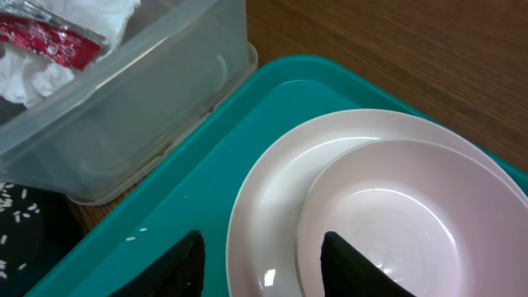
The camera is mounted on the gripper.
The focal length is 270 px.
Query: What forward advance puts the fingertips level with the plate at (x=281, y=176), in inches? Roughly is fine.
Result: 4
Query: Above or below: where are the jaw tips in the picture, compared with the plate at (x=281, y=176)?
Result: below
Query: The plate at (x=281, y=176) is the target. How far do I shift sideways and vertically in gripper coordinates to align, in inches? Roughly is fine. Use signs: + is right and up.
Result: [1, -1]
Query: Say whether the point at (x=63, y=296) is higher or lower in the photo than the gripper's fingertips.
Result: lower
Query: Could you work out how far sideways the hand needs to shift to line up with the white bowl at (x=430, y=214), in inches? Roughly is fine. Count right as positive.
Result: 4
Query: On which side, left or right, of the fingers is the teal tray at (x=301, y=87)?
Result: right
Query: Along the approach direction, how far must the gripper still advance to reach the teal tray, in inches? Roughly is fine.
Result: 6
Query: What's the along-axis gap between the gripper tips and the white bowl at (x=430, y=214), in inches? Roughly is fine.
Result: 3
